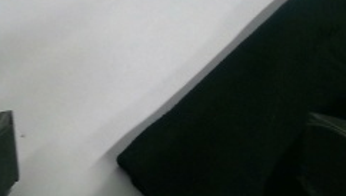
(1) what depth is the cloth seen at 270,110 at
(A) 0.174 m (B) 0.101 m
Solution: A
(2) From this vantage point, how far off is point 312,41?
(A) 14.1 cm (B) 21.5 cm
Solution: B
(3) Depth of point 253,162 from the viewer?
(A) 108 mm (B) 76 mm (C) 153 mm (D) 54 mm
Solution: C
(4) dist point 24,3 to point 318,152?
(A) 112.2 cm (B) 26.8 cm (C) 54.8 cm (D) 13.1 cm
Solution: D
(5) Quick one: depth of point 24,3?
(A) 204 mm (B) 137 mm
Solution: B
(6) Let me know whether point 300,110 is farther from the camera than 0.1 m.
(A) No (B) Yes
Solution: B
